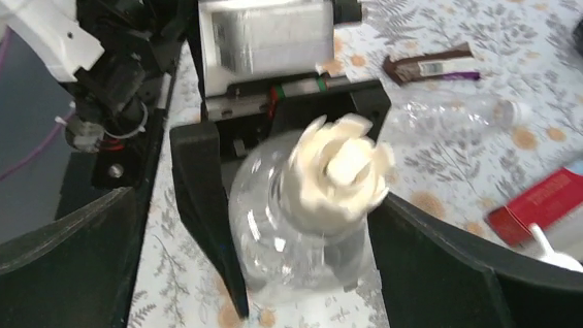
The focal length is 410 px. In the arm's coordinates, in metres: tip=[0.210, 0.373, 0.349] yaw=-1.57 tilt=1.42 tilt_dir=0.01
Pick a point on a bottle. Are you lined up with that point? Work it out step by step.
Bottle: at (306, 189)
Going straight down, the gripper lands at: (249, 197)
Offset right in the picture ≈ 0.020 m
Offset up in the picture ≈ -0.009 m
Picture right, in the arm's axes = (cos(yaw), sin(yaw)) = (cos(-1.57), sin(-1.57)) = (0.001, -1.000)
Picture up, in the arm's axes = (-sin(yaw), cos(yaw)) = (1.000, 0.001)
Move = offset right · picture right + offset up · picture up = 0.020 · (0.001, -1.000) + (-0.009) · (1.000, 0.001) = (-0.009, -0.020) m
Goal = tip + move = (0.210, 0.373) + (-0.009, -0.020) = (0.201, 0.353) m
Length of the move = √((-0.009)² + (-0.020)²) = 0.022 m
Lined up (within 0.02 m)? 0.022 ≥ 0.02, so no
